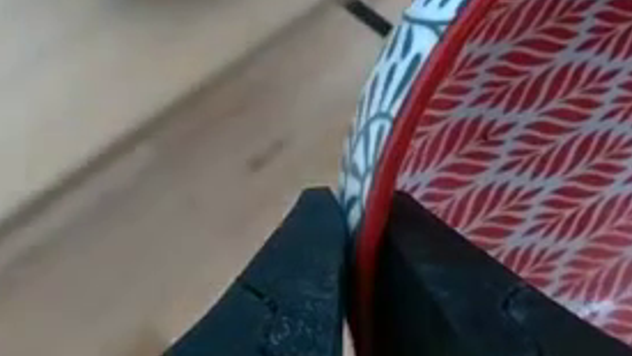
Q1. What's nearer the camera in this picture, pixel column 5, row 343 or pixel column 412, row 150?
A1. Pixel column 412, row 150.

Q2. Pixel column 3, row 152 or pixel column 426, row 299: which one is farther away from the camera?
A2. Pixel column 3, row 152.

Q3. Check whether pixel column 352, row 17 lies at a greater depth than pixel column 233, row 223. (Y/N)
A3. Y.

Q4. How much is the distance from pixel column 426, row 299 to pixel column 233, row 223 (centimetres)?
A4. ~39.7cm.

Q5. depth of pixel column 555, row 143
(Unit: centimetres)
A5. ~13.6cm.

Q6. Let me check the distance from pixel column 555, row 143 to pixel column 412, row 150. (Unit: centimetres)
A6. ~2.9cm.

